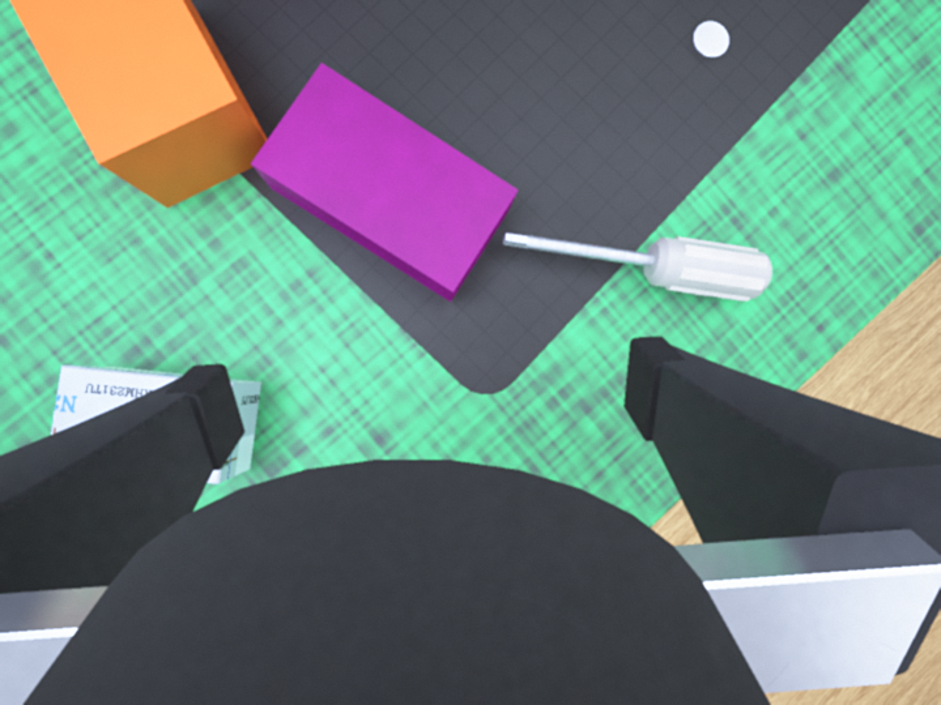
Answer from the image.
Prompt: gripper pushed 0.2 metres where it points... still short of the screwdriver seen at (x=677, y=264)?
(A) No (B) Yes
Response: (A) No

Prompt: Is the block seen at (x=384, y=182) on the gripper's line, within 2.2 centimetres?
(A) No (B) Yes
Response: (A) No

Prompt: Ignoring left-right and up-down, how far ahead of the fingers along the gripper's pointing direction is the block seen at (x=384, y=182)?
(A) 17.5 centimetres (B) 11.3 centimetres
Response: (B) 11.3 centimetres

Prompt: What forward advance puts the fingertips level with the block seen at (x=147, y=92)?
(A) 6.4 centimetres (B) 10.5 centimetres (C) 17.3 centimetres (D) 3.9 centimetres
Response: (B) 10.5 centimetres

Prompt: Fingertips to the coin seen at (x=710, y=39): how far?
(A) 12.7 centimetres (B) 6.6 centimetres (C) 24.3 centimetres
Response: (C) 24.3 centimetres

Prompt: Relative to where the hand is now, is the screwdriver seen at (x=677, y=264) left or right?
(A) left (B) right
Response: (B) right

